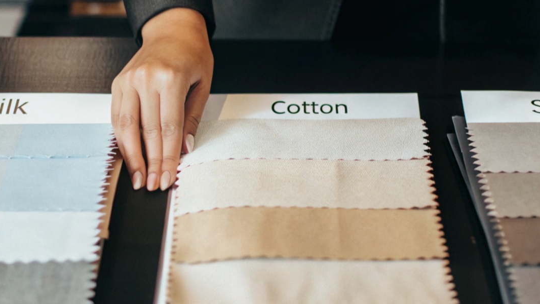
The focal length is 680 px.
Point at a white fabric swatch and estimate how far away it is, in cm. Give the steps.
Position in the image: (305, 184)
Endpoints: (178, 184), (431, 182)
Size in pixels = √((431 - 178)² + (184 - 182)²) = 253 px
Real size ≈ 19.3 cm
Depth = focal length × real size / size in pixels = 680 × 19.3 / 253 = 51.9 cm
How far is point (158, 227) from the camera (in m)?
0.512
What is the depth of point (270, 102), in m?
0.618
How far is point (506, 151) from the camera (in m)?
0.554
